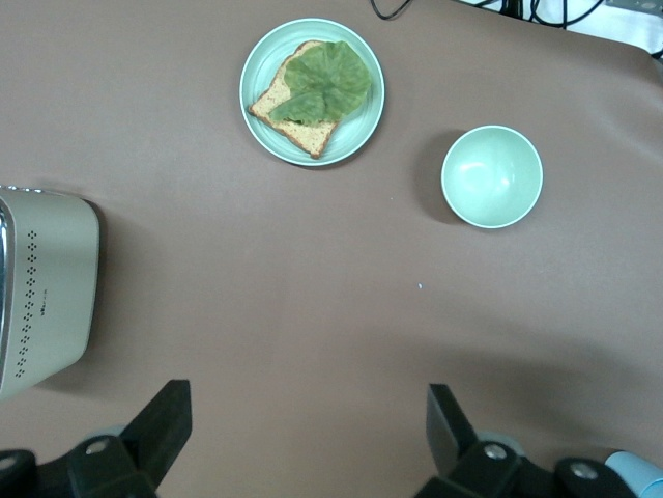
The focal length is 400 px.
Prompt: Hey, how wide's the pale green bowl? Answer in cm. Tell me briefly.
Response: Something like 13.5 centimeters.

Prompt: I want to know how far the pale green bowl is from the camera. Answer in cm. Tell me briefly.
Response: Looks like 57.0 centimeters.

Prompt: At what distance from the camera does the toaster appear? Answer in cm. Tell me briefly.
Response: Roughly 47.0 centimeters from the viewpoint.

